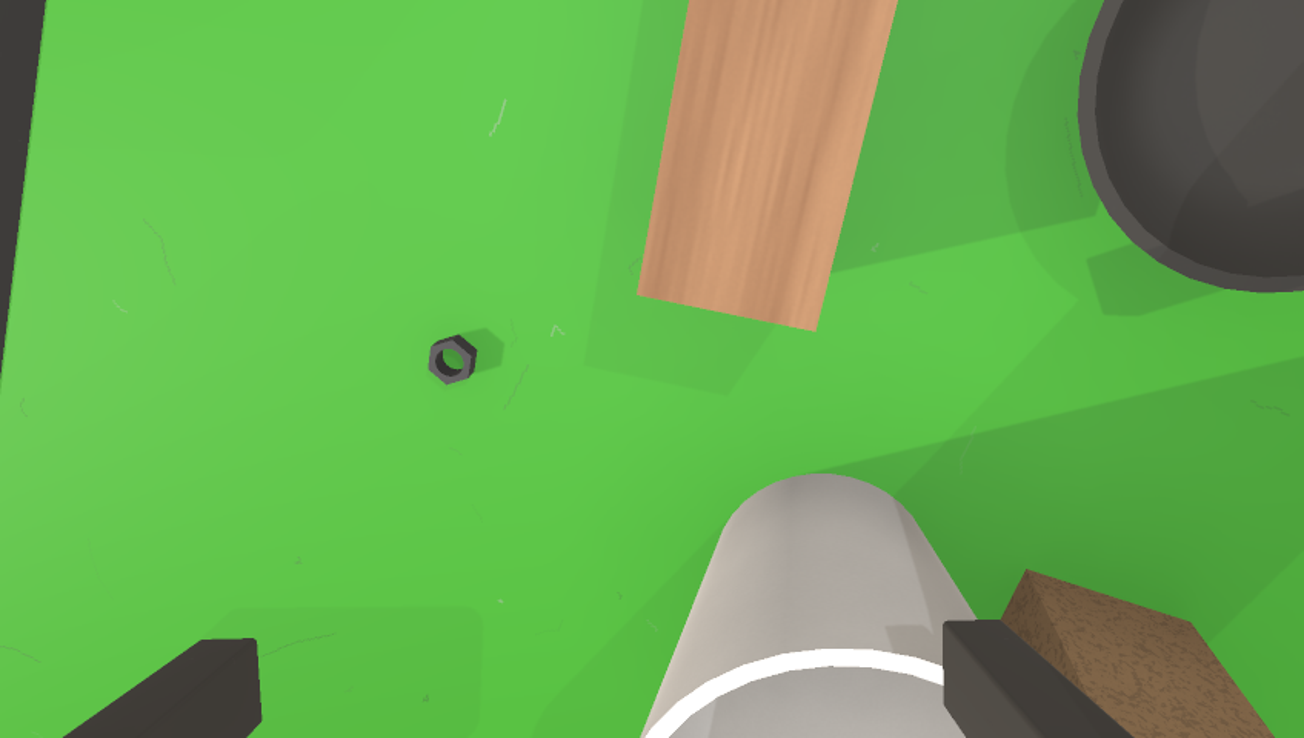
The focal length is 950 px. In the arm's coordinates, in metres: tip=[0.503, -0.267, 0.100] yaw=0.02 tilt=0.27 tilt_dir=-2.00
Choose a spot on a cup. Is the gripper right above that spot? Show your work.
Cup: pixel (808, 609)
Going straight down, the gripper lands at: (671, 415)
Offset right in the image ≈ 0.029 m
Offset up in the image ≈ -0.006 m
Image right, in the arm's axes = (cos(yaw), sin(yaw)) = (cos(0.02), sin(0.02)) = (1.000, 0.020)
Image up, in the arm's axes = (-sin(yaw), cos(yaw)) = (-0.020, 1.000)
Move = offset right × image right + offset up × image up = 0.029 × (1.000, 0.020) + (-0.006) × (-0.020, 1.000) = (0.029, -0.005) m
New position = tip + move = (0.503, -0.267) + (0.029, -0.005) = (0.532, -0.272) m
Distance to move = √(0.029² + (-0.005)²) = 0.029 m
Lined up (within 0.02 m)? 0.029 ≥ 0.02, so no
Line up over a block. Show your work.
Block: pixel (761, 154)
Going straight down, the gripper lands at: (671, 415)
Offset right in the image ≈ 0.021 m
Offset up in the image ≈ 0.064 m
Image right, in the arm's axes = (cos(yaw), sin(yaw)) = (cos(0.02), sin(0.02)) = (1.000, 0.020)
Image up, in the arm's axes = (-sin(yaw), cos(yaw)) = (-0.020, 1.000)
Move = offset right × image right + offset up × image up = 0.021 × (1.000, 0.020) + 0.064 × (-0.020, 1.000) = (0.020, 0.064) m
New position = tip + move = (0.503, -0.267) + (0.020, 0.064) = (0.523, -0.203) m
Distance to move = √(0.020² + 0.064²) = 0.067 m
Lined up already (within 0.02 m)? 0.067 ≥ 0.02, so no
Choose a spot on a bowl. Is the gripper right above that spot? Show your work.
Bowl: pixel (1201, 134)
Going straight down, the gripper lands at: (671, 415)
Offset right in the image ≈ 0.106 m
Offset up in the image ≈ 0.062 m
Image right, in the arm's axes = (cos(yaw), sin(yaw)) = (cos(0.02), sin(0.02)) = (1.000, 0.020)
Image up, in the arm's axes = (-sin(yaw), cos(yaw)) = (-0.020, 1.000)
Move = offset right × image right + offset up × image up = 0.106 × (1.000, 0.020) + 0.062 × (-0.020, 1.000) = (0.105, 0.064) m
New position = tip + move = (0.503, -0.267) + (0.105, 0.064) = (0.608, -0.203) m
Distance to move = √(0.105² + 0.064²) = 0.123 m
Lined up (within 0.02 m)? 0.123 ≥ 0.02, so no
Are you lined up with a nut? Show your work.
Nut: pixel (443, 368)
Going straight down, the gripper lands at: (671, 415)
Offset right in the image ≈ -0.052 m
Offset up in the image ≈ 0.012 m
Image right, in the arm's axes = (cos(yaw), sin(yaw)) = (cos(0.02), sin(0.02)) = (1.000, 0.020)
Image up, in the arm's axes = (-sin(yaw), cos(yaw)) = (-0.020, 1.000)
Move = offset right × image right + offset up × image up = -0.052 × (1.000, 0.020) + 0.012 × (-0.020, 1.000) = (-0.052, 0.011) m
New position = tip + move = (0.503, -0.267) + (-0.052, 0.011) = (0.451, -0.256) m
Distance to move = √((-0.052)² + 0.011²) = 0.053 m
Lined up (within 0.02 m)? 0.053 ≥ 0.02, so no
